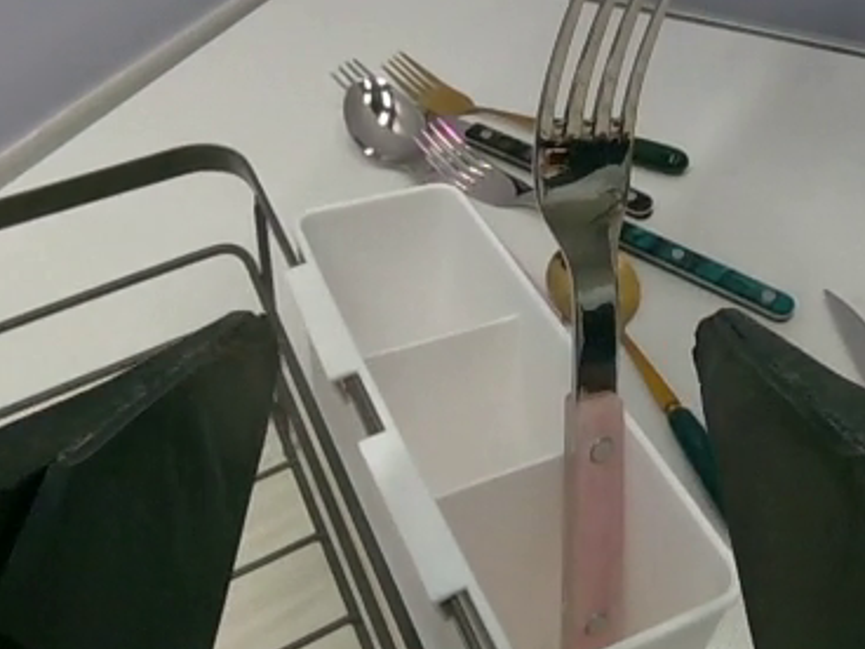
### Should a stitched panorama frame go on the right or left edge to reveal more space on the green handle at <687, 436>'s side of the gripper?
right

### If a pan meant to centre the green handle at <687, 436> went the right way but far too far, which edge of the view would the green handle at <687, 436> drift toward, right or left?
left

